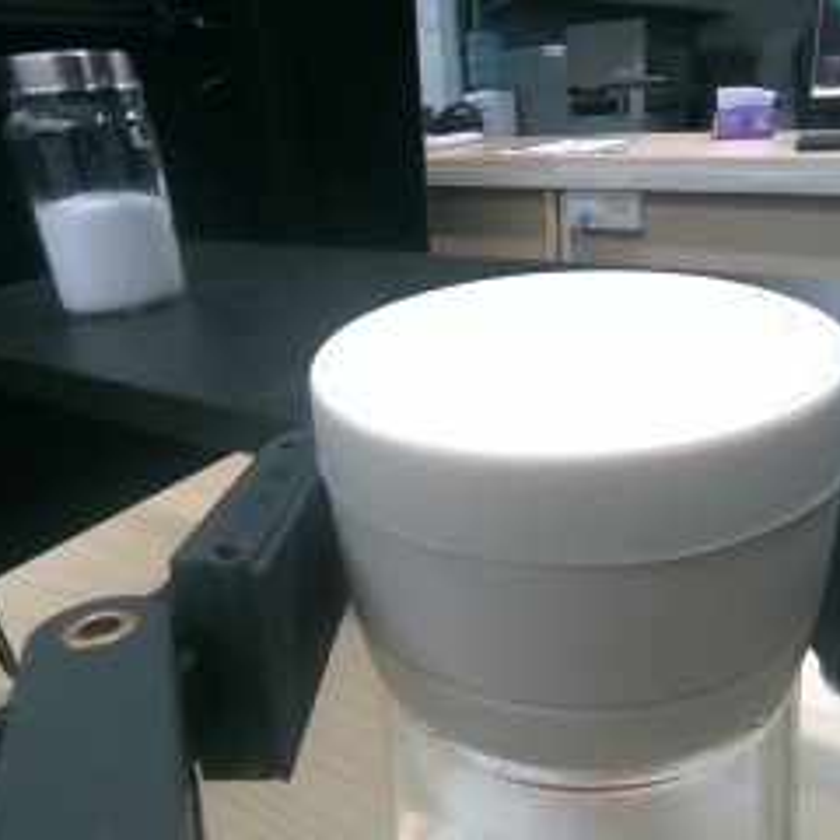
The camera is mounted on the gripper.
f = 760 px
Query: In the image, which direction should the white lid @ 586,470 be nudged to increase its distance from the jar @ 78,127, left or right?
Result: right
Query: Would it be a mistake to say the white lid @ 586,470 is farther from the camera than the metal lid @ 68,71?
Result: yes
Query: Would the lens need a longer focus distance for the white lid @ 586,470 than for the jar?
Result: no
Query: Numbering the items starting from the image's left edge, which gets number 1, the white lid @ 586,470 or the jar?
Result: the jar
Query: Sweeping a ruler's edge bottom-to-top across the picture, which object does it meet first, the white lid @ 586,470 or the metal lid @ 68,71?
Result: the white lid
